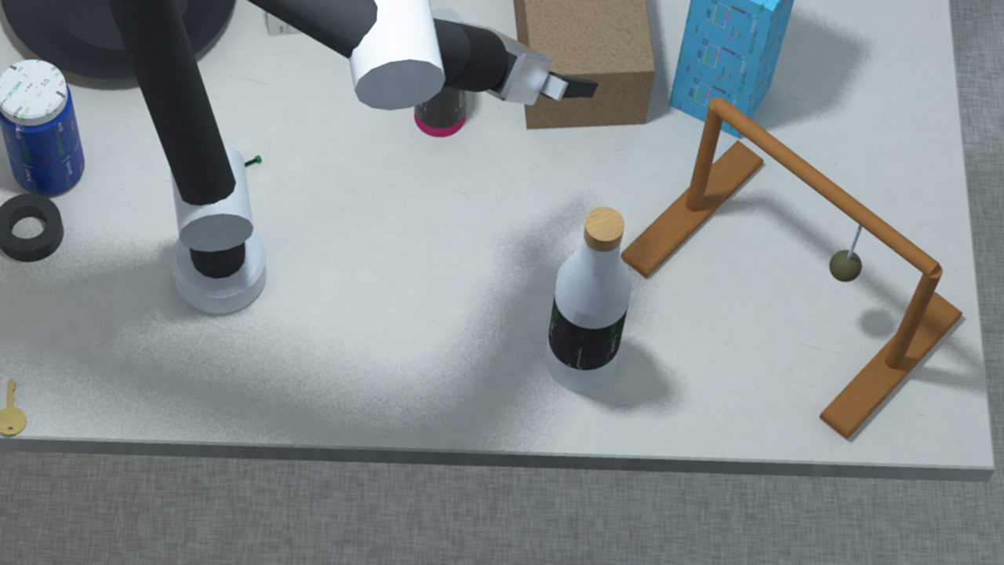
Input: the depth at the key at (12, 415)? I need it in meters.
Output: Roughly 1.90 m from the viewpoint.
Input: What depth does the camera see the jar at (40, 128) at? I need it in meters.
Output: Maybe 1.91 m.
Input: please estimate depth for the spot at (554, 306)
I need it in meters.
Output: The camera is 1.86 m from the spot at (554, 306).
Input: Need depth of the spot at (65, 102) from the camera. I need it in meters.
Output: Close to 1.91 m.
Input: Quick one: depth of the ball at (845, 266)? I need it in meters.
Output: The ball at (845, 266) sits about 1.89 m away.
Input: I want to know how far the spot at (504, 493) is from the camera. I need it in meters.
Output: Somewhere near 2.74 m.
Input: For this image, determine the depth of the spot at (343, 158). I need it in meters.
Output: The camera is 2.04 m from the spot at (343, 158).
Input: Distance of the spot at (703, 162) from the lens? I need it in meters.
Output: 1.94 m.
